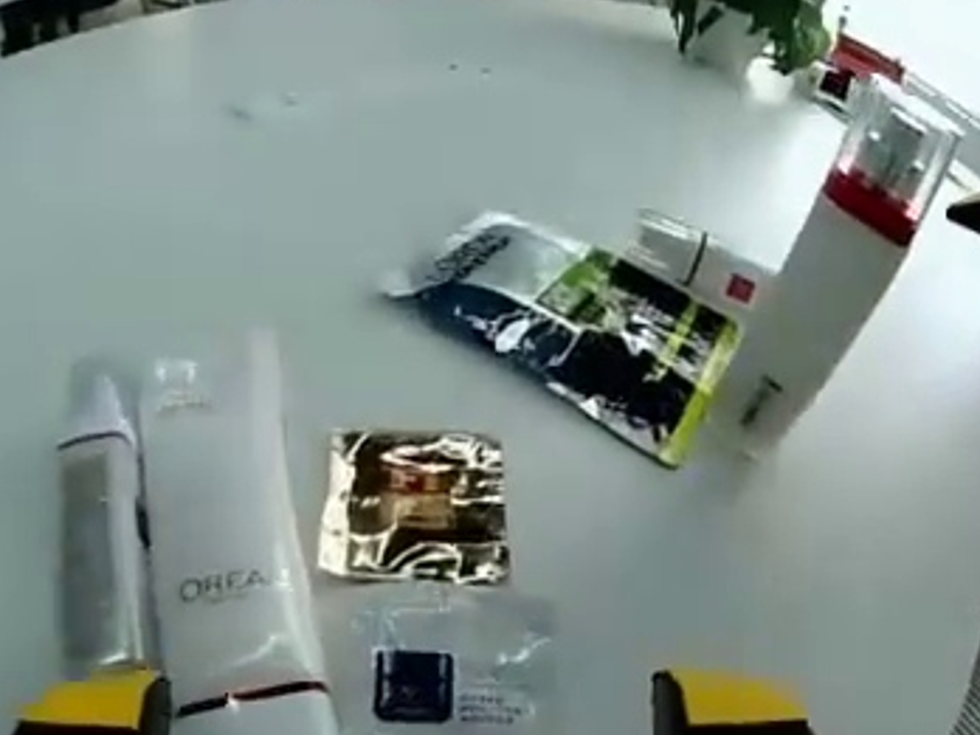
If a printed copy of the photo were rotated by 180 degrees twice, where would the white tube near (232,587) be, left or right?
Left.

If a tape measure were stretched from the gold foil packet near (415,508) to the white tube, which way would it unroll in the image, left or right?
Left.

